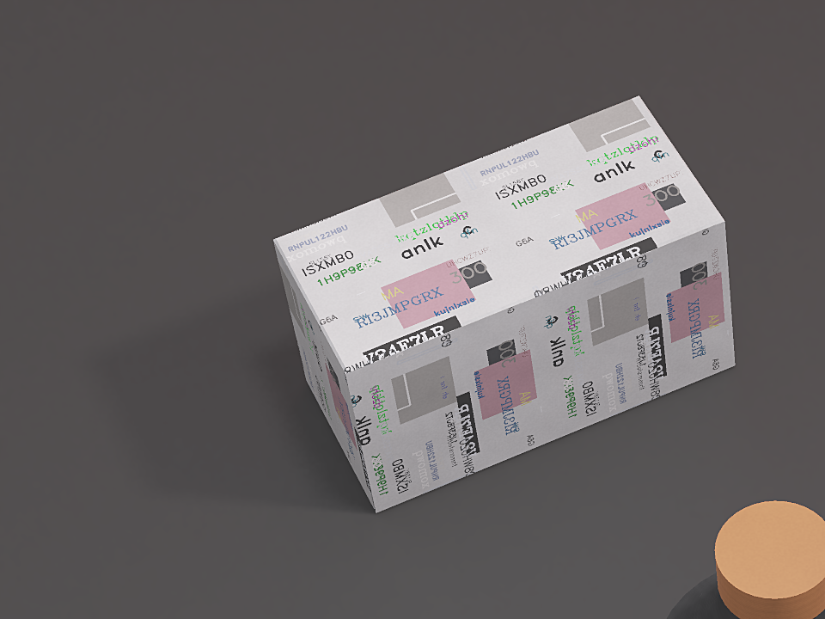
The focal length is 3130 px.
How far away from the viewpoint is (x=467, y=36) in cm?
114.4

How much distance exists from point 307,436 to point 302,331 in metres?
0.042

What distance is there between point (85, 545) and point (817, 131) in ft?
0.967

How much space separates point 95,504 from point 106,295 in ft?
0.298

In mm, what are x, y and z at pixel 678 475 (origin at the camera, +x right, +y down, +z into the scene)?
(85, 53, 1003)

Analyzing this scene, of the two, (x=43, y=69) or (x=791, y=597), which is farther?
(x=43, y=69)

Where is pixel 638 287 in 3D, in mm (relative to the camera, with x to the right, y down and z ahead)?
(71, -7, 980)

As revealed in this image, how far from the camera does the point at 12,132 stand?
1.141m

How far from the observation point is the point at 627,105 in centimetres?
101.1

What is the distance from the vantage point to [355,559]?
3.271 feet

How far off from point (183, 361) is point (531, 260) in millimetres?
148

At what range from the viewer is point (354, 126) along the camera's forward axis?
112.2 cm

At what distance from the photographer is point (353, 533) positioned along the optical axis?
1004 mm

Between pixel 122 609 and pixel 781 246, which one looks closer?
pixel 122 609

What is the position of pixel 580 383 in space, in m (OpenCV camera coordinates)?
(0.054, 0.024, 1.002)

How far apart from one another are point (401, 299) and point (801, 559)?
0.227 m

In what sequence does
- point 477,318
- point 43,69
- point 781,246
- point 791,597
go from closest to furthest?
1. point 791,597
2. point 477,318
3. point 781,246
4. point 43,69

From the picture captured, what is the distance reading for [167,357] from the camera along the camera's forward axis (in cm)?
106.2

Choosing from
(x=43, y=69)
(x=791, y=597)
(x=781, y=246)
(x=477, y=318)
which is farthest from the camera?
(x=43, y=69)

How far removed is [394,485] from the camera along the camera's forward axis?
100.0cm

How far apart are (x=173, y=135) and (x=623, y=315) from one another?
22.0cm

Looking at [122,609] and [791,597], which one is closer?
[791,597]

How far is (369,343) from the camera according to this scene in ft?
3.146
